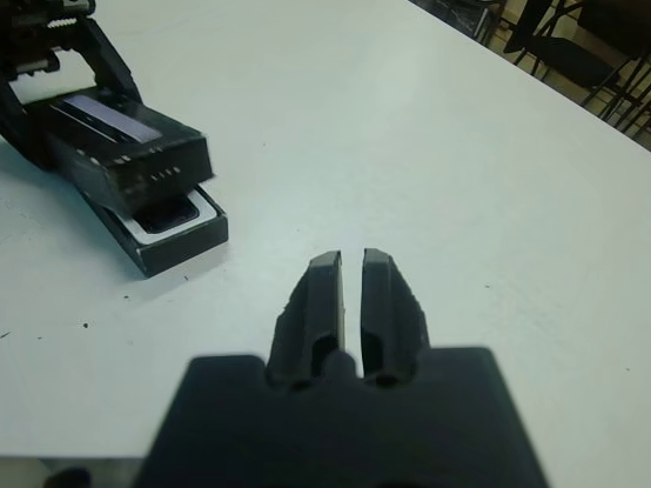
Query: What depth would a depth sensor at the camera report for the spot at <268, 118> in mm? A rough figure will do. Tell me briefly.
Result: Roughly 310 mm.
Query: quick q: the spot at <287, 189> farther from cam than the box located at <181, 233>?
Result: Yes
Query: Is it the spot at <409, 85> or the spot at <522, 349> that's farther from the camera? Tell me briefly.
Result: I'd go with the spot at <409, 85>.
